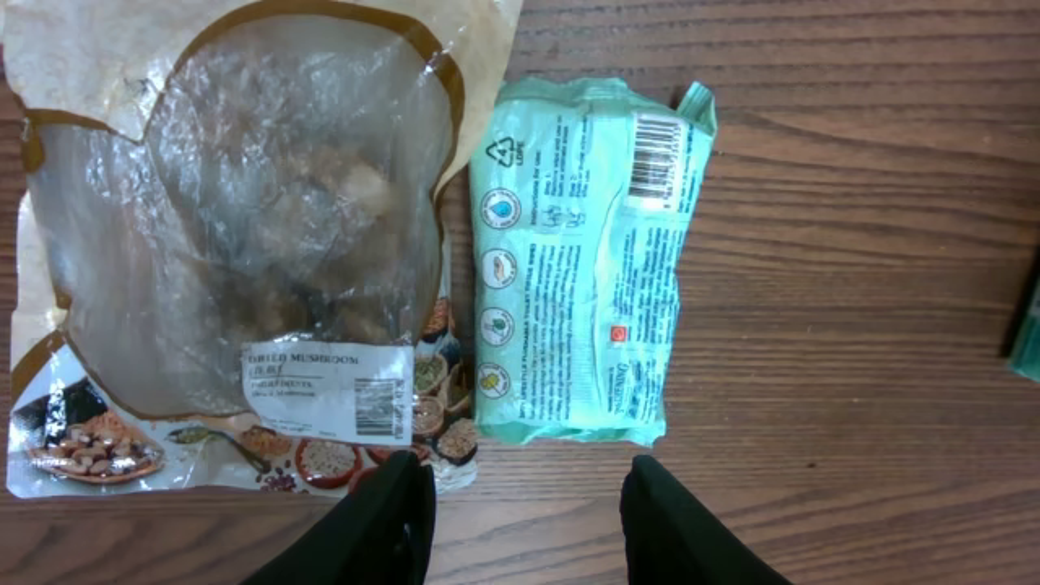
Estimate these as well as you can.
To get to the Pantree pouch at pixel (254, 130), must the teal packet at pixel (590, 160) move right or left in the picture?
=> Left
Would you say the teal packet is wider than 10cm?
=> No
